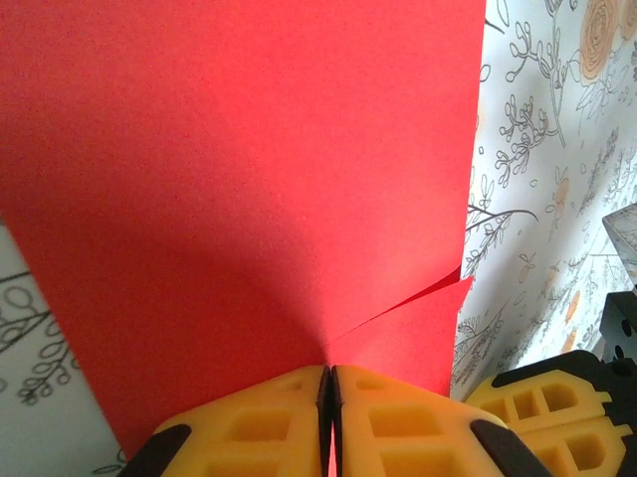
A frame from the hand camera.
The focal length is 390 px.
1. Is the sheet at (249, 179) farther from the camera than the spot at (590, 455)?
no
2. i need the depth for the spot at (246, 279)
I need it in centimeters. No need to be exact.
roughly 7cm
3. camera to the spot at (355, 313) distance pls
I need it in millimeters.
roughly 95mm
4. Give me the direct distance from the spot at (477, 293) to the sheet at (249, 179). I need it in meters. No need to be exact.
roughly 0.11m
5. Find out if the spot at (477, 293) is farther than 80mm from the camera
yes
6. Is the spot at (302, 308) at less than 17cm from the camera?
yes
